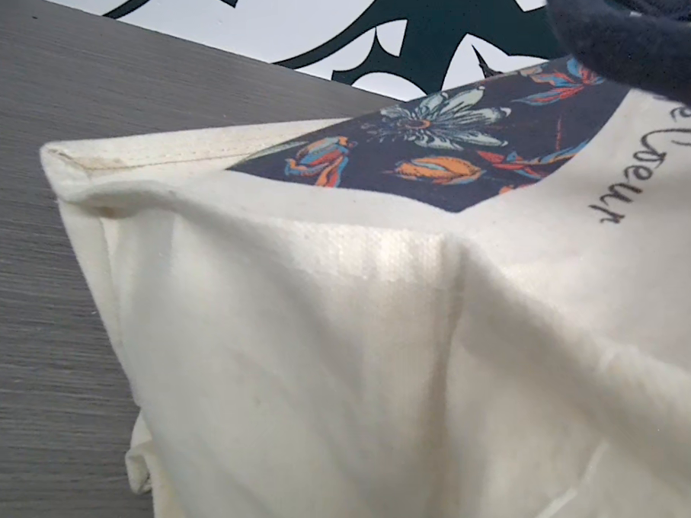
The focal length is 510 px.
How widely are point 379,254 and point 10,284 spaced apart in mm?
261

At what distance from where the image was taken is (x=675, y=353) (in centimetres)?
5.9

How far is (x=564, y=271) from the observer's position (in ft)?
0.272

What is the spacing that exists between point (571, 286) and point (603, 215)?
0.089 feet

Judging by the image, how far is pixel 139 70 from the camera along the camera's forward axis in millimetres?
480

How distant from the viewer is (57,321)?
29.2cm

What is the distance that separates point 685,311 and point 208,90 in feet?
1.540

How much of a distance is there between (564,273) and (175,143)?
166mm

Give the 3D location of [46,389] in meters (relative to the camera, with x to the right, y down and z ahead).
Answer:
(-0.130, 0.056, 0.266)

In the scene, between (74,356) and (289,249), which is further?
(74,356)

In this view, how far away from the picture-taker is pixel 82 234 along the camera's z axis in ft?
0.610

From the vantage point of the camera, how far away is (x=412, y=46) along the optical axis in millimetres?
546

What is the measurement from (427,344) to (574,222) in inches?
1.51

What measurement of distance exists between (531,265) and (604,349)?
0.026 meters

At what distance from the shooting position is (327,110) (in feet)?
1.652

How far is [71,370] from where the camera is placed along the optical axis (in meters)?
0.274

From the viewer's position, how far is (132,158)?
0.660ft

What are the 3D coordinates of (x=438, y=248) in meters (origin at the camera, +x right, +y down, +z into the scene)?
(0.019, -0.002, 0.099)

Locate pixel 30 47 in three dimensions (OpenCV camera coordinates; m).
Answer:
(-0.234, -0.152, 0.465)
